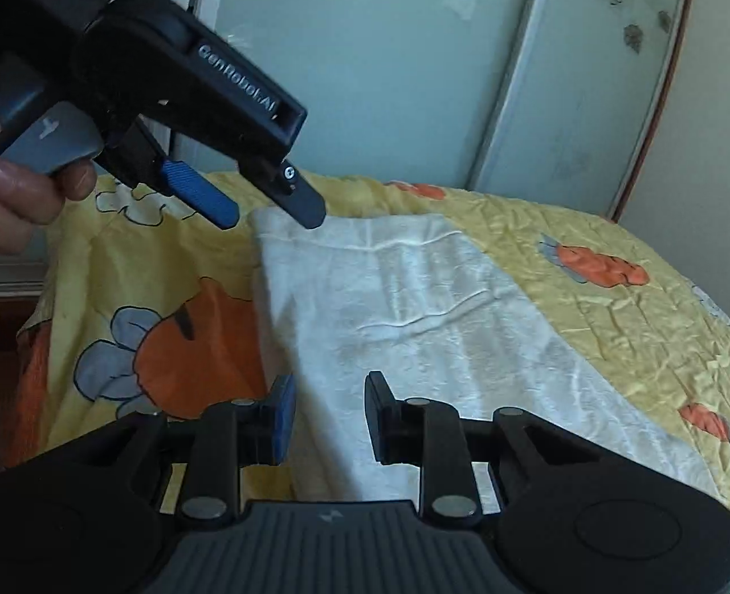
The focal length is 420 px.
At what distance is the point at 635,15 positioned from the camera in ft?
3.018

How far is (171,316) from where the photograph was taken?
226 millimetres

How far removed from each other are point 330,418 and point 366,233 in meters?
0.186

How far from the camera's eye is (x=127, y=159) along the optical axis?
184 millimetres

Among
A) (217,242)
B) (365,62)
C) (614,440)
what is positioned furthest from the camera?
(365,62)

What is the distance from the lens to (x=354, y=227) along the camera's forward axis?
1.102ft

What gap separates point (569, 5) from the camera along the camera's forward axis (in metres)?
0.826

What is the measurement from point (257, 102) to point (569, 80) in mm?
1159

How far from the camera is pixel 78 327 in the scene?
0.623ft

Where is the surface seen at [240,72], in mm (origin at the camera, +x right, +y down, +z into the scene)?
(-42, -77, 128)

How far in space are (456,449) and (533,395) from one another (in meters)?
0.198

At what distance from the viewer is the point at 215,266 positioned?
276 mm

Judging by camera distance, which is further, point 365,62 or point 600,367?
point 365,62

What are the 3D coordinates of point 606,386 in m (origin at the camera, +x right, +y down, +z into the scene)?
(0.174, 0.065, 0.267)

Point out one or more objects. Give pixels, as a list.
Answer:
- glass wardrobe doors (364, 43)

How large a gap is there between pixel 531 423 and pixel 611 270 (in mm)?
529

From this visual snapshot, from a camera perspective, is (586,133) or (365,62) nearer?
(365,62)

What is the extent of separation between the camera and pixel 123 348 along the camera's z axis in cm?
19.3
